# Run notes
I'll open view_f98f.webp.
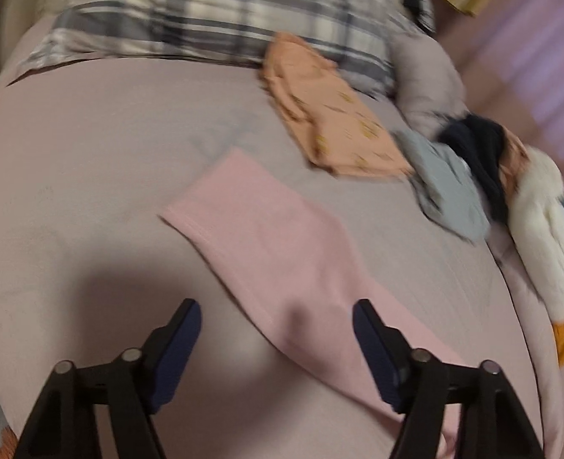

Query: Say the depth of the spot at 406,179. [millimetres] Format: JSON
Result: {"result_mm": 379}
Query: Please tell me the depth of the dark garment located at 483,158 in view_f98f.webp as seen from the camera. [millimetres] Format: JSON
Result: {"result_mm": 446}
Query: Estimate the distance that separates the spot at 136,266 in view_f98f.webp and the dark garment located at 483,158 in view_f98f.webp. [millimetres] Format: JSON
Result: {"result_mm": 655}
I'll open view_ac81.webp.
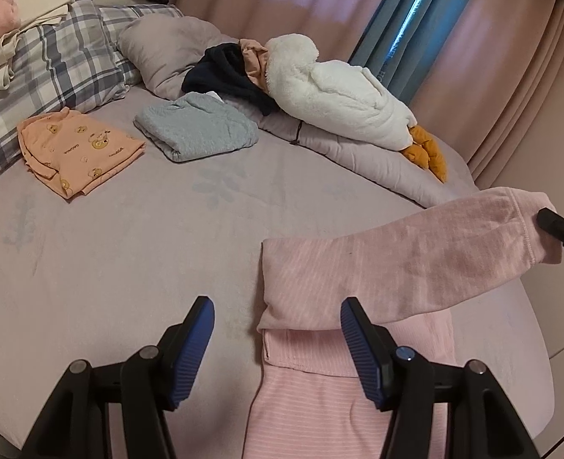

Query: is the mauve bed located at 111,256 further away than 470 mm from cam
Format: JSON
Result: {"result": false}
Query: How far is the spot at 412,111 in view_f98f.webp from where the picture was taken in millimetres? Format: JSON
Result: {"result_mm": 546}
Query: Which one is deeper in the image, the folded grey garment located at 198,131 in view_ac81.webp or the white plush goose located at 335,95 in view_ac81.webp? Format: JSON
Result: {"result": "white plush goose"}
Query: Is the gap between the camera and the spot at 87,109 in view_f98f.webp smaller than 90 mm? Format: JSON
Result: {"result": false}
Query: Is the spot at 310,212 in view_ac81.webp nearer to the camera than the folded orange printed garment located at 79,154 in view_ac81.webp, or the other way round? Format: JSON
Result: {"result": "folded orange printed garment located at 79,154 in view_ac81.webp"}
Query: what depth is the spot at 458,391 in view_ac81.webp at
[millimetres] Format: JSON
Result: {"result_mm": 57}
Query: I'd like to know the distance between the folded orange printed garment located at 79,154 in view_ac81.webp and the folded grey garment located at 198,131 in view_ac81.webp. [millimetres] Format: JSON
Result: {"result_mm": 242}
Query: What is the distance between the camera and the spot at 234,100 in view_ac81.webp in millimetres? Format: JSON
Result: {"result_mm": 608}
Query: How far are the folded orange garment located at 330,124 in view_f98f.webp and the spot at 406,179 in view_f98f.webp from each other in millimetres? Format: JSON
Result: {"result_mm": 178}
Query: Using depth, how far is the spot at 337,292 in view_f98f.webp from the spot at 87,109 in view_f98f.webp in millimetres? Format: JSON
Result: {"result_mm": 270}
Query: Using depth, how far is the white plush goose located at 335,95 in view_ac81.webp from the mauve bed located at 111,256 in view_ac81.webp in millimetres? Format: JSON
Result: {"result_mm": 569}
